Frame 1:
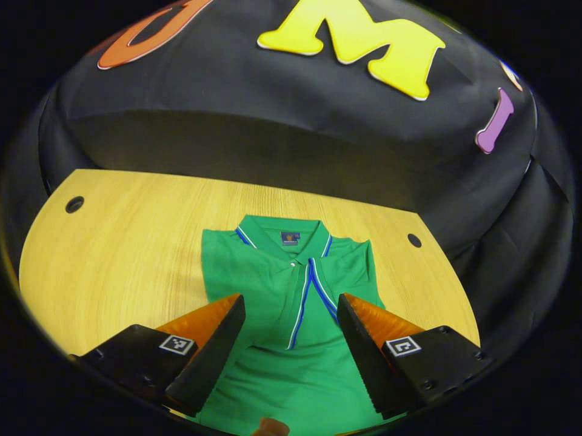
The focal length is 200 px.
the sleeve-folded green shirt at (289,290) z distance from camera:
0.267 m
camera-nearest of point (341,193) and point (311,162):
point (311,162)
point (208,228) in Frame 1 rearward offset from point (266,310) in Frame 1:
0.078 m
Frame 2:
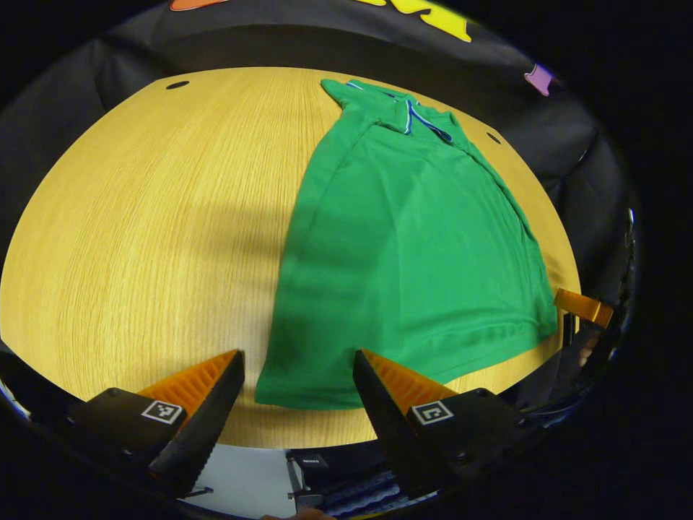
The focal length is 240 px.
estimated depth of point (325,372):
0.127 m
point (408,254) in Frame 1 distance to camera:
0.383 m
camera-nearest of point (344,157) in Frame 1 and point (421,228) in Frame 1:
point (344,157) in Frame 1
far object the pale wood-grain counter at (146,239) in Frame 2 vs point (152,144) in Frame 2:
point (152,144) in Frame 2
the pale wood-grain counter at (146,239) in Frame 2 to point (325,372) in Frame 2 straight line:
0.166 m
